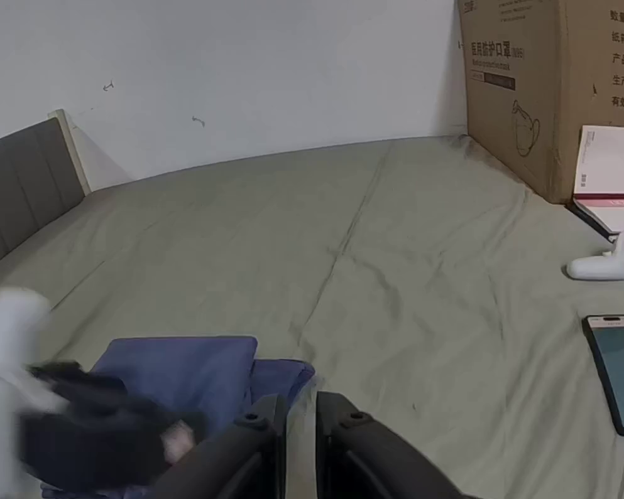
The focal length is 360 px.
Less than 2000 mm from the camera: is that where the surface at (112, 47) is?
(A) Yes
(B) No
(A)

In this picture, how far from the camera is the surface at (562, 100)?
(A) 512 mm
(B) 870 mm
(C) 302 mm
(A)

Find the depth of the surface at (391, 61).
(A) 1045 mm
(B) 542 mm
(A)

